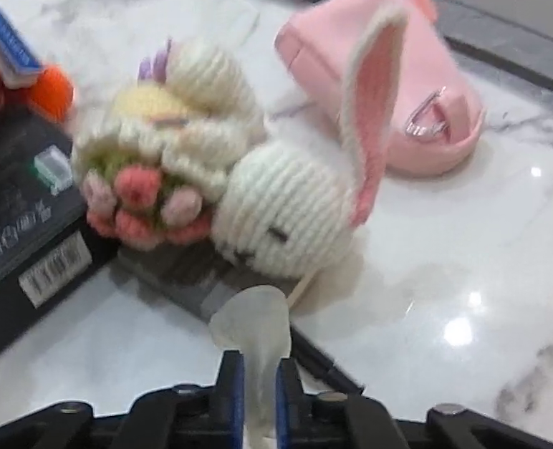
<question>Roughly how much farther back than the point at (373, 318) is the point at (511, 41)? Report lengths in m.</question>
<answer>0.914</answer>
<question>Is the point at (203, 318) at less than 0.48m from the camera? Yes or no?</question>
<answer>Yes.</answer>
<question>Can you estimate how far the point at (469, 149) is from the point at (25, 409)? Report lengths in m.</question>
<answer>0.261</answer>
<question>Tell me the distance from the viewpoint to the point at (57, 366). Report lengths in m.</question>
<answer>0.222</answer>
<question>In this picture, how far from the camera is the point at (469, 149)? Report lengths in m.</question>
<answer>0.284</answer>
